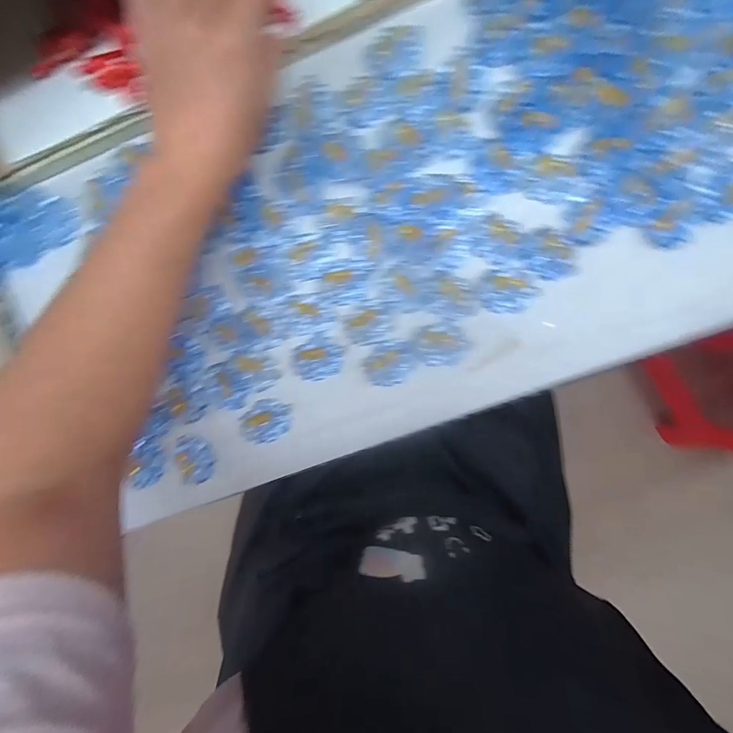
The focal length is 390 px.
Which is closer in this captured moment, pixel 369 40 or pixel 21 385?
pixel 21 385

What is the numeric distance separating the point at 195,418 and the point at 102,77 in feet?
0.790

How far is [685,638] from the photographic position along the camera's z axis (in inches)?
20.85

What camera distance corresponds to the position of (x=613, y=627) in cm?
27.3

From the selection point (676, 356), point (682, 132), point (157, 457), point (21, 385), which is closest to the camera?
point (21, 385)

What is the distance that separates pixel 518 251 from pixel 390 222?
0.299ft

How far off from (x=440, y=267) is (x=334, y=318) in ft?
0.277

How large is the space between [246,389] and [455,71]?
0.872ft

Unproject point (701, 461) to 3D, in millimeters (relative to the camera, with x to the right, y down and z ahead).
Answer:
(743, 212, 858)

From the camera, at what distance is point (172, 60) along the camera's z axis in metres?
0.208

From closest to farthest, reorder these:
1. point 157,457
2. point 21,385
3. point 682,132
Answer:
point 21,385
point 682,132
point 157,457

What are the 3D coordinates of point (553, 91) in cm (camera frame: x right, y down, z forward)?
(12.0, -17.7, 25.0)

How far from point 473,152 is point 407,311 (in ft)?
0.379

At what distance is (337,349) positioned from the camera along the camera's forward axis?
28.9cm

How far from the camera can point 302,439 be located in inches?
11.71

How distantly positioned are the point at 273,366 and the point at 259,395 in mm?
26

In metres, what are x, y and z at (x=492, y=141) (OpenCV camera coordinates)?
(0.085, -0.152, 0.262)

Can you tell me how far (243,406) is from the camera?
298 millimetres

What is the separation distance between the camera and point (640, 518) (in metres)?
0.935

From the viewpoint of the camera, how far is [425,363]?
0.926 ft

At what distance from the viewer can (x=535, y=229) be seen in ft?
0.872
